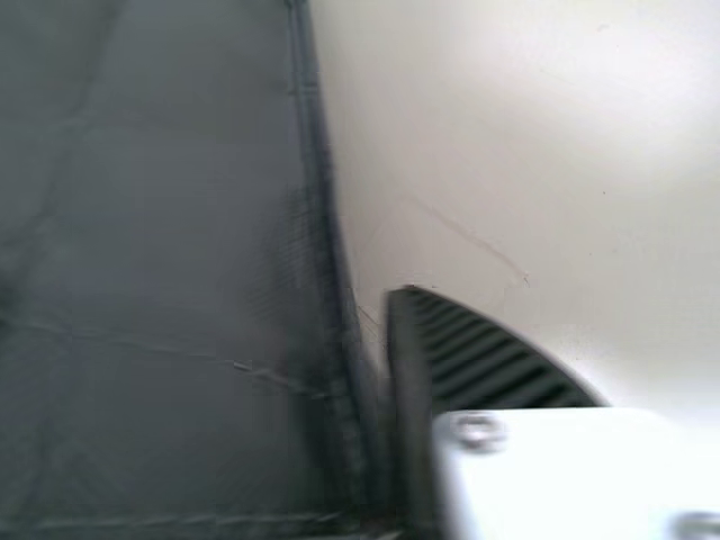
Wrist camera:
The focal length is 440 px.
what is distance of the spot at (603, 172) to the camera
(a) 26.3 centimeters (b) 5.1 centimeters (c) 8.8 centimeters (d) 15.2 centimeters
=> d
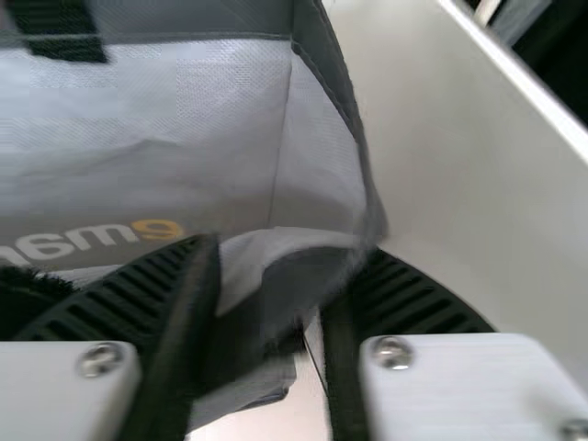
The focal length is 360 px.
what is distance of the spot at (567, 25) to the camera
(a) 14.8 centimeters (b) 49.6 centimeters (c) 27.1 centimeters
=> b
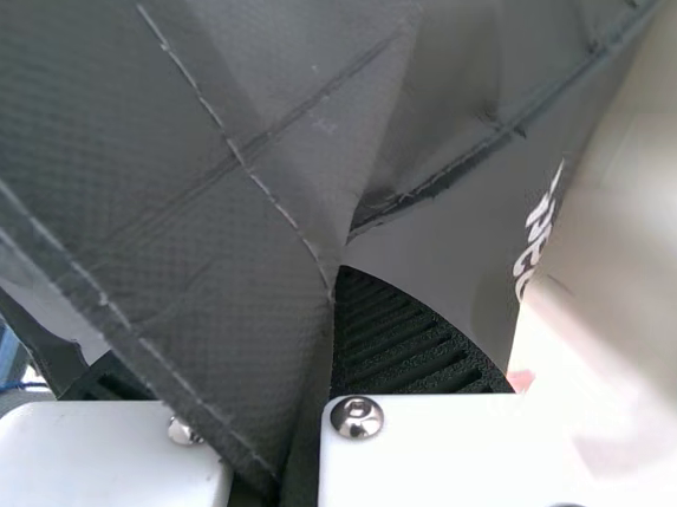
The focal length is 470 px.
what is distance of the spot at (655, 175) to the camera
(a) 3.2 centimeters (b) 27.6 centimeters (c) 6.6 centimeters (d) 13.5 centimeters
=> b
